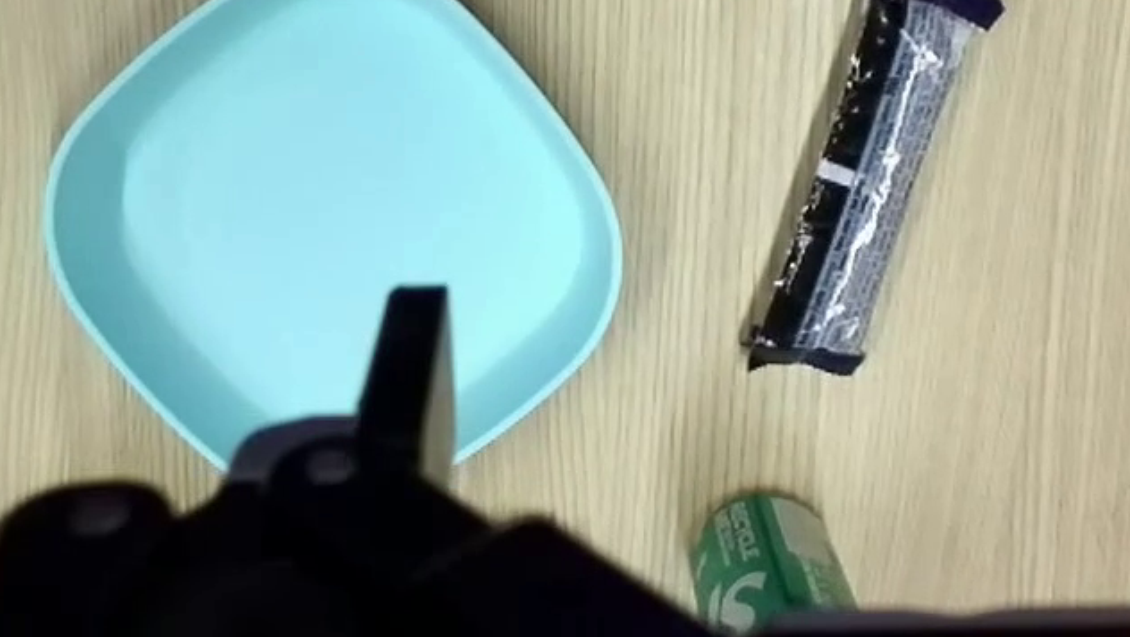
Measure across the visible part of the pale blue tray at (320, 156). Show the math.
Actual span ≈ 18.4 cm
Edge pixels: (140, 390), (526, 76)
Span in pixels = √((526 − 140)² + (390 − 76)²) = 498 px
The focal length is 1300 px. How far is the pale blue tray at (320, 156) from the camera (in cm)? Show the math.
Depth = focal length × actual span ÷ span in pixels = 1300 × 18.4 ÷ 498 = 48.0 cm
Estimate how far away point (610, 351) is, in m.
0.507
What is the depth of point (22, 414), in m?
0.517
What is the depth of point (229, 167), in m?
0.490
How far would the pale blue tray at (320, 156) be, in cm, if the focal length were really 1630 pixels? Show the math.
Depth = focal length × actual span ÷ span in pixels = 1630 × 18.4 ÷ 498 = 60.2 cm
